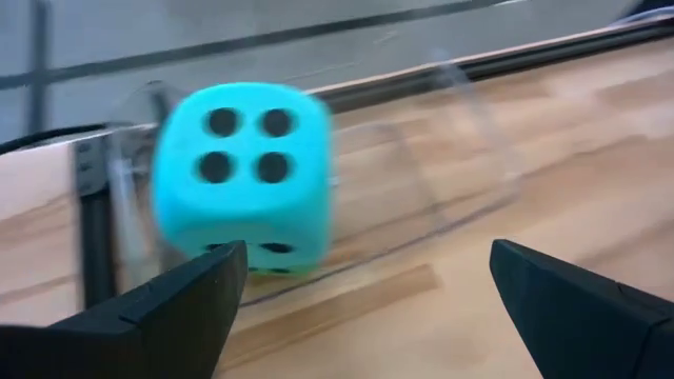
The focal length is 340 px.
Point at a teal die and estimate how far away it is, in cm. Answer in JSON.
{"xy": [242, 173], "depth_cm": 16.2}
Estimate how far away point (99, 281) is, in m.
0.264
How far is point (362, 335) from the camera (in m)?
0.279
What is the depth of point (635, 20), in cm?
47.9
